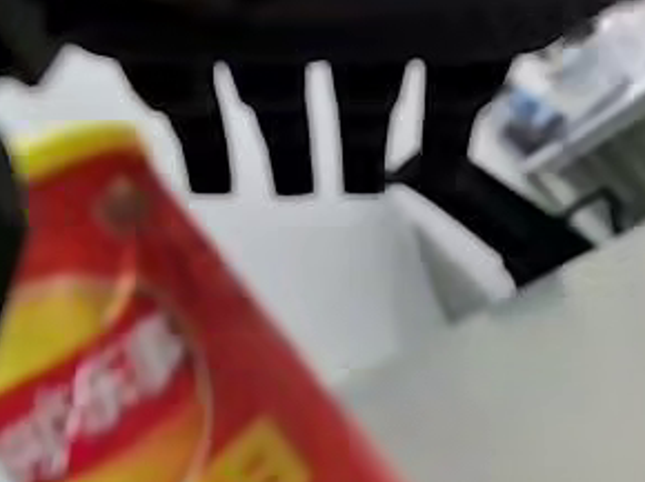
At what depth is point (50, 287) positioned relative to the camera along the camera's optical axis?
0.133 m

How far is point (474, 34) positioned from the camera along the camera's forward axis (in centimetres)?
6.7

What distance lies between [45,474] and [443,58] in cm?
11.1

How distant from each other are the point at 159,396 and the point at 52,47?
0.260 feet

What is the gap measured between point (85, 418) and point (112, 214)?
1.59 inches

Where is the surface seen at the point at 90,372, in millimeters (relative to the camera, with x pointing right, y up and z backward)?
(-45, -25, -133)

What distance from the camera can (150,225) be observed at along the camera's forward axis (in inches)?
5.50

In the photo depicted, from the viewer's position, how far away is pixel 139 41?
0.071 m

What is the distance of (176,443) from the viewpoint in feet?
0.431

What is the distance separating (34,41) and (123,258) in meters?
0.072

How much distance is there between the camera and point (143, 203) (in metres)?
0.143

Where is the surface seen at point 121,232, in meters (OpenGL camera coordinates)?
(-0.040, 0.002, -0.137)

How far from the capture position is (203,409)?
0.132 meters

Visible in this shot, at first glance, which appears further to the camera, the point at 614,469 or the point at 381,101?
the point at 614,469

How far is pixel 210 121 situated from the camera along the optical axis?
12.1 cm

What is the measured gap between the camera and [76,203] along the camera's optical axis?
0.443 ft

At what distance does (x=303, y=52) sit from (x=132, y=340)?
0.257 feet

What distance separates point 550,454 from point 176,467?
281mm

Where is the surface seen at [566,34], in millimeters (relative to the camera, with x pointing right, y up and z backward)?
(26, 22, -70)
